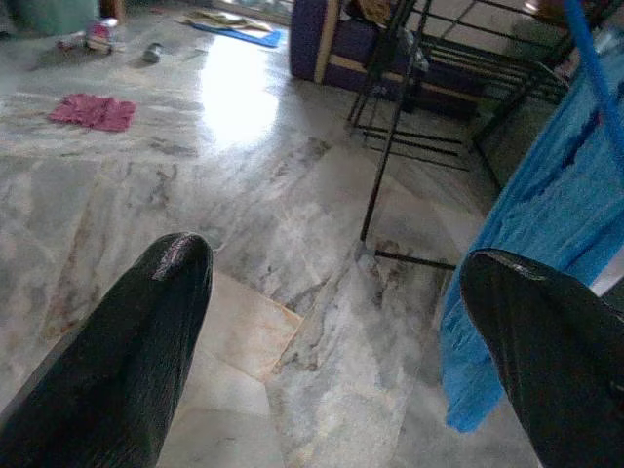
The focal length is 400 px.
(1) Is the separation between the point at (82, 121) and the camera under 100 cm? Return a boolean.
Solution: false
(2) Tell me how far it is between the point at (224, 156) and the point at (16, 289). Measure in centimeters. Round it. Tell me briefly.
Solution: ~76 cm
(3) Tell me how far it is between the point at (364, 365) and the point at (599, 335). Measure in centimeters. Round it. Tell me briefly.
Solution: Best guess: 93 cm.
(4) How far into the scene is the point at (224, 156), counting from the camera? Measure in centimeters. Round it. Tell me briefly.
Solution: About 143 cm from the camera.
(5) Which is closer to the camera if you compare the point at (599, 335) and the point at (364, 365)? Tell me briefly.
Solution: The point at (599, 335), it seems.
(6) Give me the range from the camera to the point at (16, 289). Measure in centimeters. Round it. Tell me briefly.
Solution: Roughly 88 cm.
